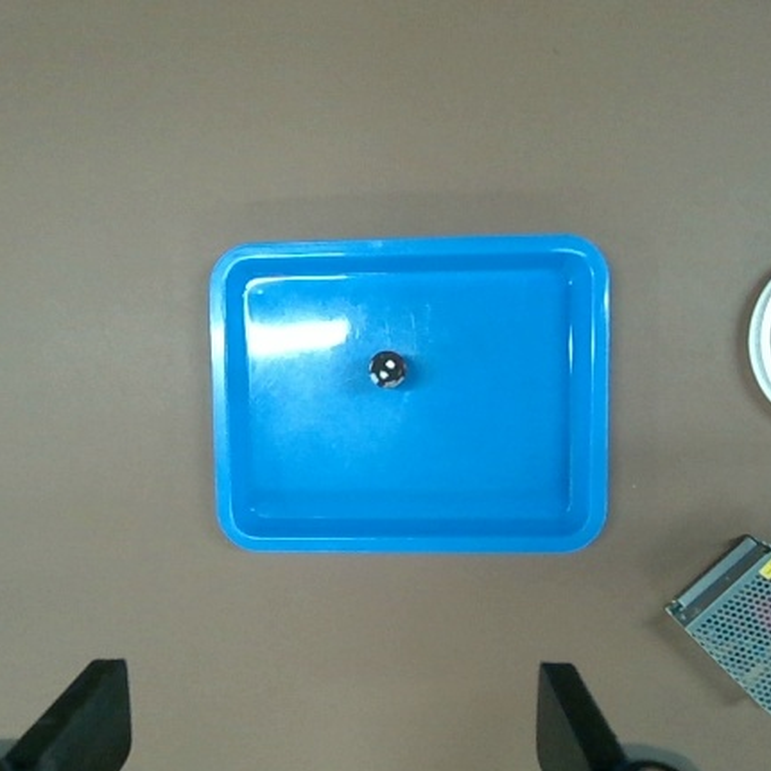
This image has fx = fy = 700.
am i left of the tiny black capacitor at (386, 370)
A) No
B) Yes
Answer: B) Yes
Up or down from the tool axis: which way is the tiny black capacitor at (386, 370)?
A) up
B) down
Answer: A) up
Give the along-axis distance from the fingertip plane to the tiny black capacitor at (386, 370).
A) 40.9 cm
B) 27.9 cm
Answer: A) 40.9 cm
